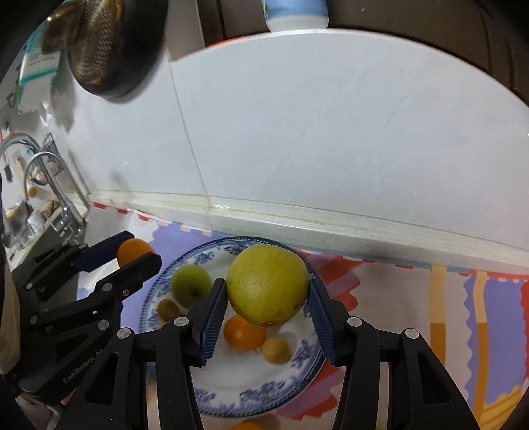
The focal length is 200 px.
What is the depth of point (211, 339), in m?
0.078
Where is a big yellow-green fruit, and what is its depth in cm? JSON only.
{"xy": [267, 277], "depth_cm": 10.3}
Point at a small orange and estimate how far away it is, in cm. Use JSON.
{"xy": [131, 250], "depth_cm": 12.9}
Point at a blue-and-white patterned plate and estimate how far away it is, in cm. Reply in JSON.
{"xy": [235, 384], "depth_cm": 14.8}
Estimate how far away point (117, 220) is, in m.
0.309
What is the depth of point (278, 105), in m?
0.157
